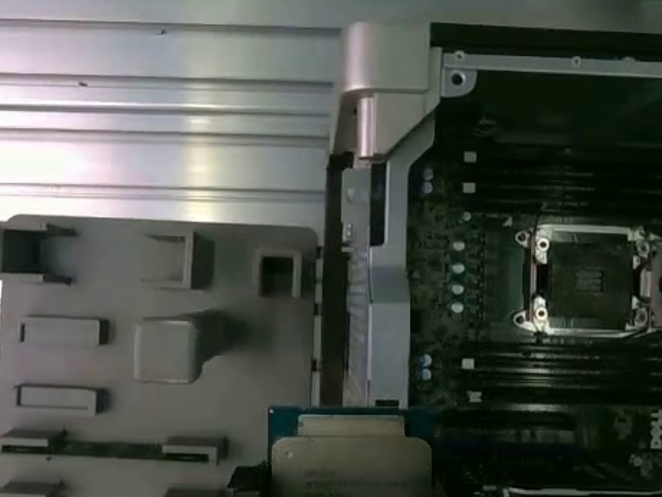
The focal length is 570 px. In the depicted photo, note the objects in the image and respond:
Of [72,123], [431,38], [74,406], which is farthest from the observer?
[72,123]

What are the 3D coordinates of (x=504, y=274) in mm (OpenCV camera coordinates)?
(118, 18, 390)

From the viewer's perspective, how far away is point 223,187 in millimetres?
405

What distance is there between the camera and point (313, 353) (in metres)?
0.398

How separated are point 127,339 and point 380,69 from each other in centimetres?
25.7

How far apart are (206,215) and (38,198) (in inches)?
4.75

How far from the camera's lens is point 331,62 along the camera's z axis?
0.414 meters

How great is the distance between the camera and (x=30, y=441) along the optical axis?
1.175 feet

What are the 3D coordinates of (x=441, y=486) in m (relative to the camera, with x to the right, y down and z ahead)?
(0.026, 0.056, 0.133)

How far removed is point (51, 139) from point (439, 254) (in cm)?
28.6

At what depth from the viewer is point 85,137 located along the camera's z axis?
1.325 feet

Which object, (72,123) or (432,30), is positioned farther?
(72,123)

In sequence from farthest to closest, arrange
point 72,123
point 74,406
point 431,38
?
point 72,123
point 74,406
point 431,38

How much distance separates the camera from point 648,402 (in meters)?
0.387

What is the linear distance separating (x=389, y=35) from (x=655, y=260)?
0.874ft

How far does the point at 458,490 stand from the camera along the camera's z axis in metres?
0.129

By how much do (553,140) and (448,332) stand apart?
5.83 inches

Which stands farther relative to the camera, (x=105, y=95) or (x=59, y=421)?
(x=105, y=95)

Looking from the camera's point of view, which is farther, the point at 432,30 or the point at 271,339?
the point at 271,339

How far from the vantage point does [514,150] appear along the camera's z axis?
1.300ft

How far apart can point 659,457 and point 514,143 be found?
0.777 feet

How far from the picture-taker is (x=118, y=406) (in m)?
0.385

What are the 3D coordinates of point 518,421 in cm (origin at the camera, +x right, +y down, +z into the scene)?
(12.7, 11.7, 38.3)
